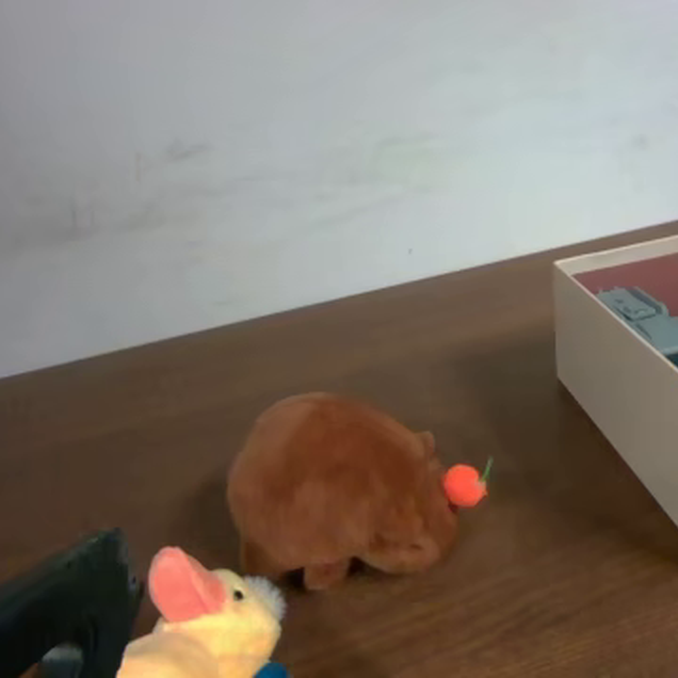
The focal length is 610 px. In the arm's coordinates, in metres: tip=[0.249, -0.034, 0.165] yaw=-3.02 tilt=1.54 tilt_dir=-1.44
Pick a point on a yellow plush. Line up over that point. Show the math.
Yellow plush: pixel (213, 639)
Going straight down, the gripper lands: below the image
Gap right in the image ≈ -0.103 m
Gap up in the image ≈ 0.087 m
Image right, in the arm's axes = (cos(yaw), sin(yaw)) = (cos(-3.02), sin(-3.02)) = (-0.993, -0.121)
Image up, in the arm's axes = (-sin(yaw), cos(yaw)) = (0.121, -0.993)
Move = gap right × image right + gap up × image up = -0.103 × (-0.993, -0.121) + 0.087 × (0.121, -0.993) = (0.113, -0.074) m
Goal = tip + move = (0.249, -0.034) + (0.113, -0.074) = (0.362, -0.108) m
Distance to move = √(0.113² + (-0.074)²) = 0.135 m
Already lined up (within 0.02 m)? 0.135 ≥ 0.02, so no
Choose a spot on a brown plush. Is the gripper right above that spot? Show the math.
Brown plush: pixel (336, 477)
Going straight down, the gripper lands: below the image
Gap right in the image ≈ -0.059 m
Gap up in the image ≈ 0.151 m
Image right, in the arm's axes = (cos(yaw), sin(yaw)) = (cos(-3.02), sin(-3.02)) = (-0.993, -0.121)
Image up, in the arm's axes = (-sin(yaw), cos(yaw)) = (0.121, -0.993)
Move = gap right × image right + gap up × image up = -0.059 × (-0.993, -0.121) + 0.151 × (0.121, -0.993) = (0.077, -0.143) m
Goal = tip + move = (0.249, -0.034) + (0.077, -0.143) = (0.326, -0.177) m
Distance to move = √(0.077² + (-0.143)²) = 0.162 m
Lined up (within 0.02 m)? 0.162 ≥ 0.02, so no
